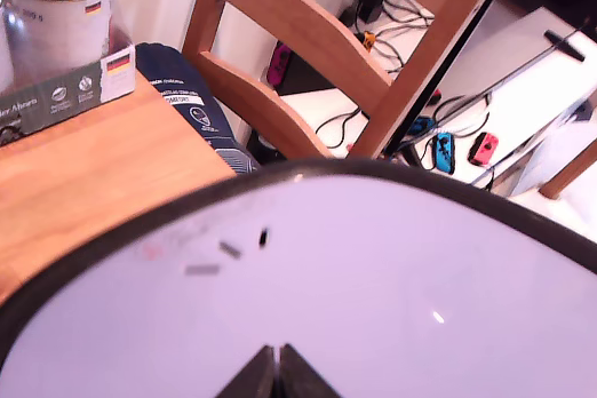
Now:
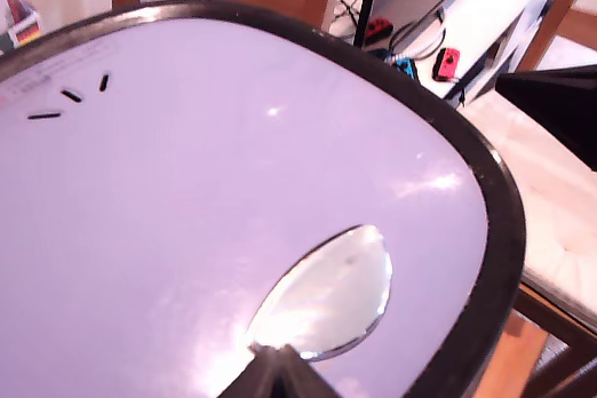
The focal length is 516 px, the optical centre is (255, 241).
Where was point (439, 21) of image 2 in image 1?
[485, 102]
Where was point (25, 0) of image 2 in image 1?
[124, 32]
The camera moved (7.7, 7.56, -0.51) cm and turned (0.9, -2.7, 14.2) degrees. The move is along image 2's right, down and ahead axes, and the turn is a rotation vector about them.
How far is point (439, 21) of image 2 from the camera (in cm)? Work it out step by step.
Match in image 1: (485, 102)
Lens distortion: small
With the camera's turn undone = (485, 102) rotated by (-0.9, 2.7, -14.2) degrees = (472, 52)
Shift in x = 472 − 439 = 33 px
Pixels from centre = 472 − 255 = 217 px
Depth = (focal length × move right − pixels from centre × move ahead) / shift = (516 × 7.7 − 217 × (-0.51)) / 33 = (3973.2 − (-110.67)) / 33 = 4083.87 / 33 = 123.8 cm
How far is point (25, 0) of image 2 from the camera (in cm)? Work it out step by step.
Match in image 1: (124, 32)
Lens distortion: small
With the camera's turn undone = (124, 32) rotated by (-0.9, 2.7, -14.2) degrees = (105, 79)
Shift in x = 105 − 25 = 80 px
Pixels from centre = 105 − 255 = -150 px
Depth = (focal length × move right − pixels from centre × move ahead) / shift = (516 × 7.7 − (-150) × (-0.51)) / 80 = (3973.2 − 76.5) / 80 = 3896.7 / 80 = 48.7 cm
